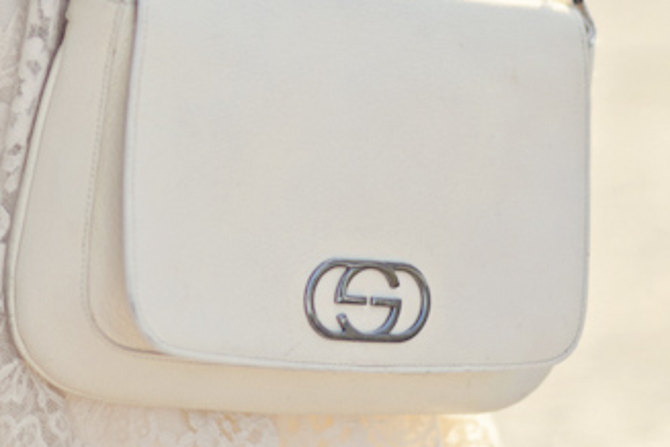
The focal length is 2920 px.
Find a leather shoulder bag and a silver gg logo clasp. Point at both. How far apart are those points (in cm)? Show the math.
Leather shoulder bag: at (308, 160), depth ~ 120.3 cm
Silver gg logo clasp: at (353, 300), depth ~ 120.2 cm
Difference across the image ~ 6.0 cm
Depth difference = 120.3 - 120.2 = 0.1 cm
Straight-line distance = sqrt(difference across the image**2 + depth difference**2) = sqrt(6.0**2 + 0.1**2) = 6.0 cm
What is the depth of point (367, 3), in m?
1.225
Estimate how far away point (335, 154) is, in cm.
120.8
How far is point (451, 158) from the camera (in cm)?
123.0
